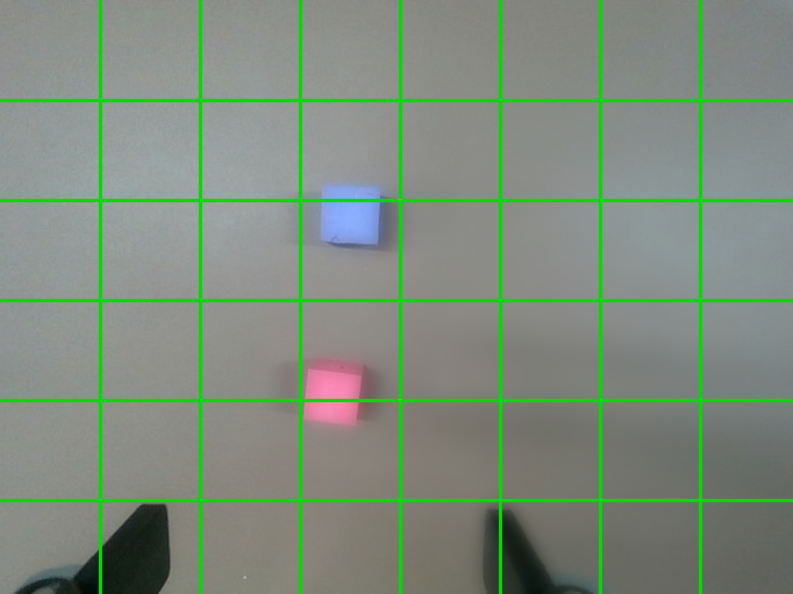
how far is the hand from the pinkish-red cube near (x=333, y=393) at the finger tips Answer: 17.2in.
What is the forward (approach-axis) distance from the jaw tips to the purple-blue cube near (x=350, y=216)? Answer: 16.4in.
